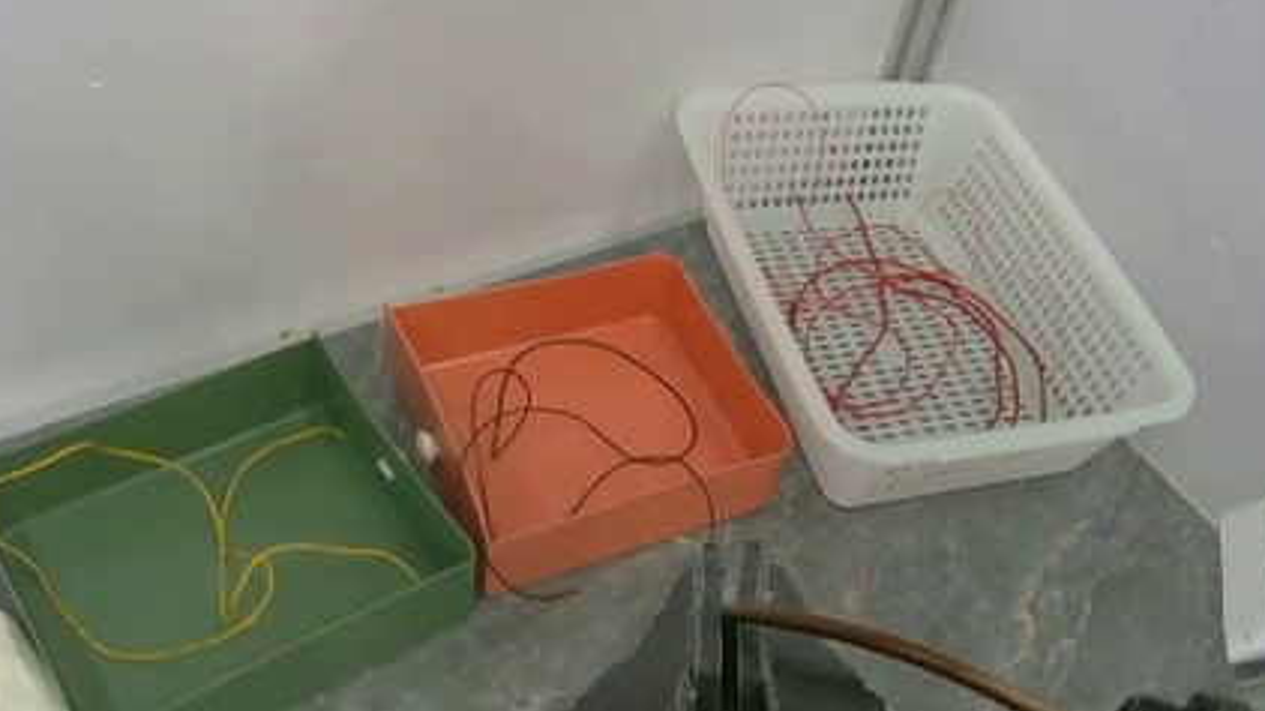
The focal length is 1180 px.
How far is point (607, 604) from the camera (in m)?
0.683
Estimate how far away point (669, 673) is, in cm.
10.0
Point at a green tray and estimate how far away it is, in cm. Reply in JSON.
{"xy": [121, 535], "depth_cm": 64.7}
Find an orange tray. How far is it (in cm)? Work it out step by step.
Location: (642, 304)
Endpoints: (427, 457), (737, 354)
Size in the image = sqrt((737 - 427)**2 + (457 - 354)**2) = 327 px
Physical size ~ 20.9 cm
Depth = focal length * physical size / size in the image = 1180 * 20.9 / 327 = 75.4 cm
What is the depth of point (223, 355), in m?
0.762
